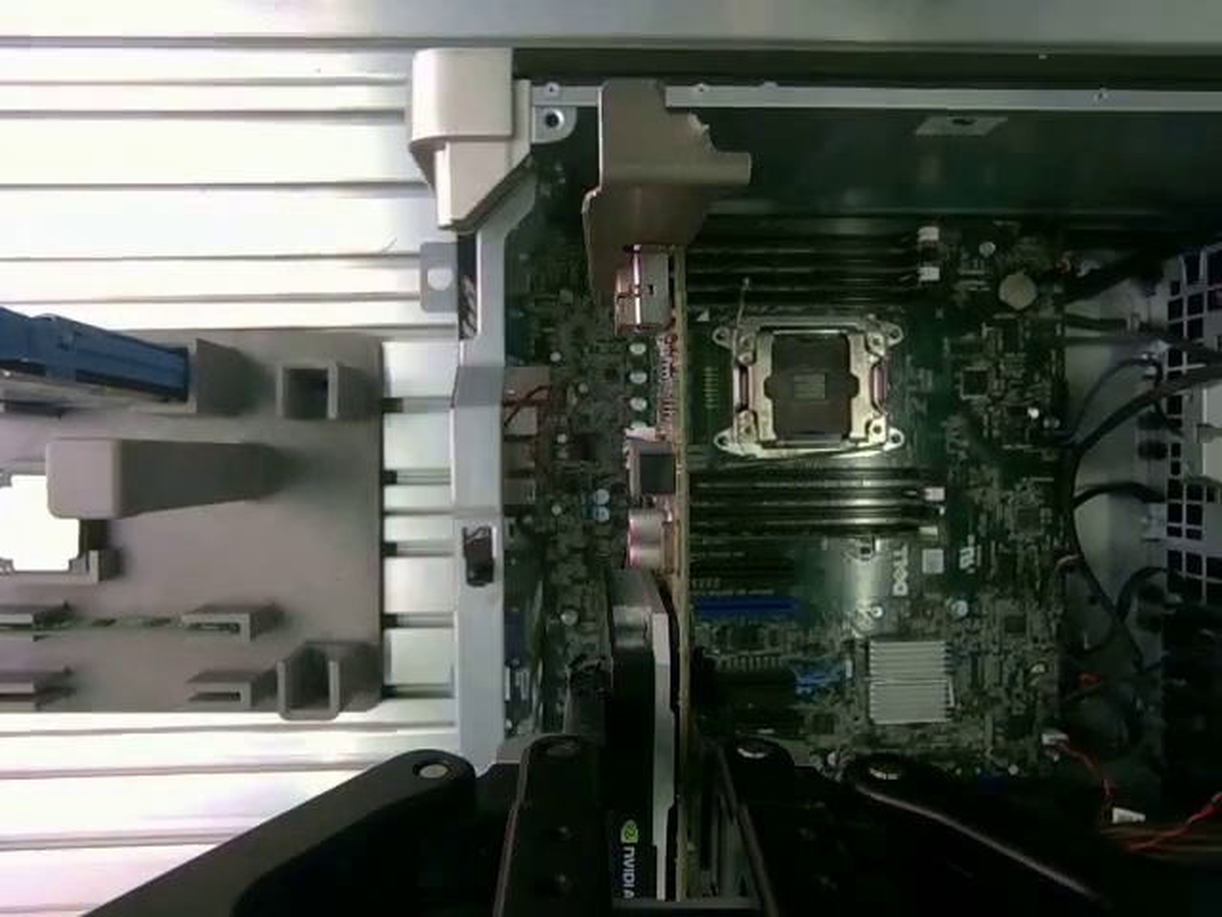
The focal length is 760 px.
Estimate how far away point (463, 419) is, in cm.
24.8
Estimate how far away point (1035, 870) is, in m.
0.079
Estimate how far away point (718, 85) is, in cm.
25.0
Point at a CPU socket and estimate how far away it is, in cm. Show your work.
Position in the image: (808, 373)
Opposite edges: (735, 388), (885, 385)
Apparent size = √((885 − 735)² + (388 − 385)²) = 150 px
True size ≈ 8.1 cm
Distance from the camera = focal length × true size / apparent size = 760 × 8.1 / 150 = 41.0 cm
